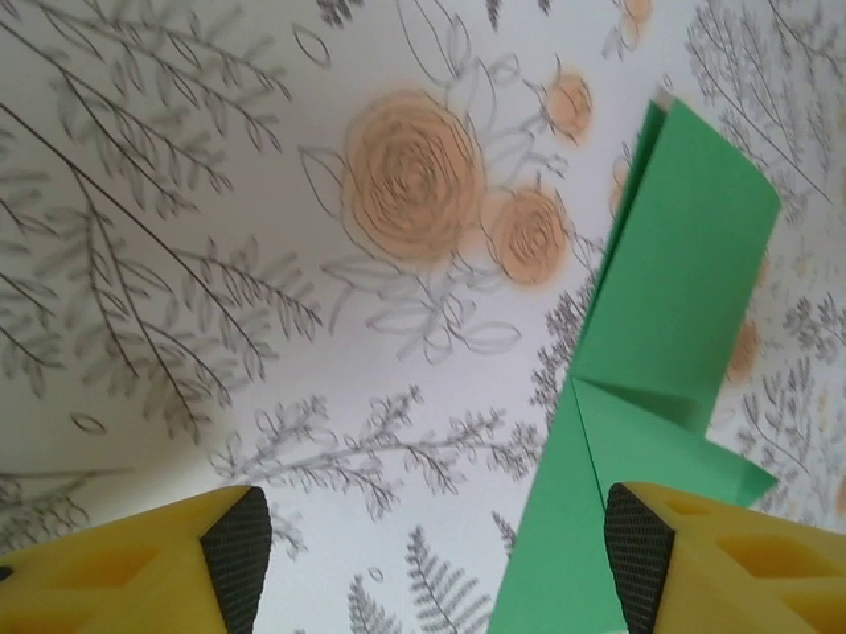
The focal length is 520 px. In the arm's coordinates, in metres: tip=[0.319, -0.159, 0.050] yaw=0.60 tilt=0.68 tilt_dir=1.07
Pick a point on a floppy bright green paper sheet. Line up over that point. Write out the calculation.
Floppy bright green paper sheet: pixel (697, 210)
Going straight down, the gripper lands at: (345, 442)
Error right in the image: about 0.145 m
Error up in the image: about 0.056 m
Image right, in the arm's axes = (cos(yaw), sin(yaw)) = (cos(0.60), sin(0.60)) = (0.825, 0.565)
Image up, in the arm's axes = (-sin(yaw), cos(yaw)) = (-0.565, 0.825)
Move = error right * image right + error up * image up = 0.145 * (0.825, 0.565) + 0.056 * (-0.565, 0.825) = (0.088, 0.128) m
Target = tip + move = (0.319, -0.159) + (0.088, 0.128) = (0.407, -0.031) m
Length of the move = sqrt(0.088^2 + 0.128^2) = 0.155 m
Lined up before moving (within 0.02 m)? 0.155 >= 0.02, so no
